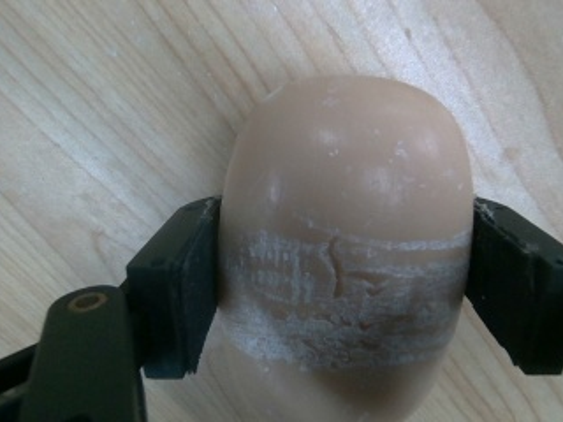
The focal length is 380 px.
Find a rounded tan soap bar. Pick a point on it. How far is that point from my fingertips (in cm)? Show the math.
Where the fingertips would meet: at (349, 233), depth: about 11.2 cm
Rounded tan soap bar: at (347, 222), depth: about 6.7 cm
Forward = object depth - fingertip depth = 6.7 - 11.2 = -4.5 cm
Right of the fingertips: about -0.4 cm
Down from the fingertips: about -0.4 cm
Total distance = sqrt(forward^2 + right^2 + down^2) = sqrt((-4.5)^2 + (-0.4)^2 + (-0.4)^2) = 4.5 cm
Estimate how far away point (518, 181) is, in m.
0.098
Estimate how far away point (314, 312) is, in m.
0.072
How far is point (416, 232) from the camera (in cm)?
6.9
